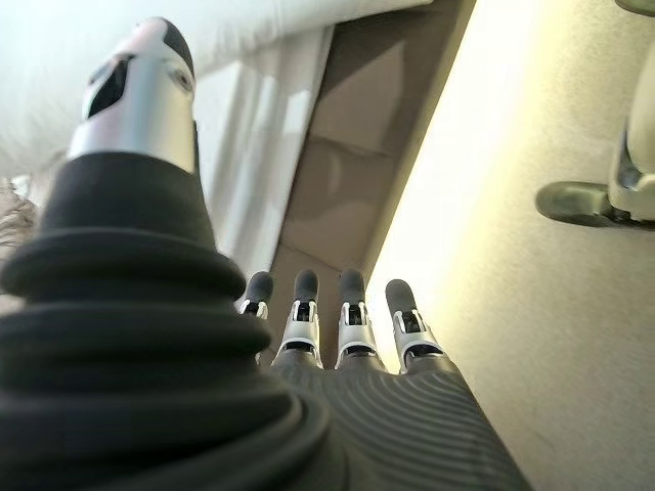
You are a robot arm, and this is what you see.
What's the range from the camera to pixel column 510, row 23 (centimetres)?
53
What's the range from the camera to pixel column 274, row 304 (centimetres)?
62
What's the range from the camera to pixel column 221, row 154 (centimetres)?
49
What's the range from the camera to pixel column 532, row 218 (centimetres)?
51
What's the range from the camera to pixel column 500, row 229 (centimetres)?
54
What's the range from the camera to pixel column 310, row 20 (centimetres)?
39
